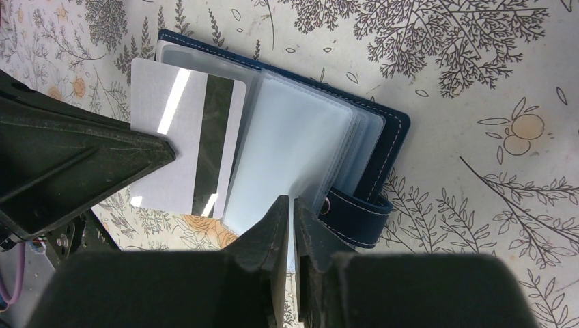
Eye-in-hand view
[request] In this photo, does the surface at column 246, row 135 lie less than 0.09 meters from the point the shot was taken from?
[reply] no
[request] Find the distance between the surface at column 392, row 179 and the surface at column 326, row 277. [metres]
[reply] 0.107
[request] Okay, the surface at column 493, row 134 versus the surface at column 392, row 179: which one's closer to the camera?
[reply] surface at column 493, row 134
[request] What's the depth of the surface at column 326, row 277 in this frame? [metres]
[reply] 0.042
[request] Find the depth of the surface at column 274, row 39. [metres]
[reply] 0.161
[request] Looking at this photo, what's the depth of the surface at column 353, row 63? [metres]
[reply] 0.141
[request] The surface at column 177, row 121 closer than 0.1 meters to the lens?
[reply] no
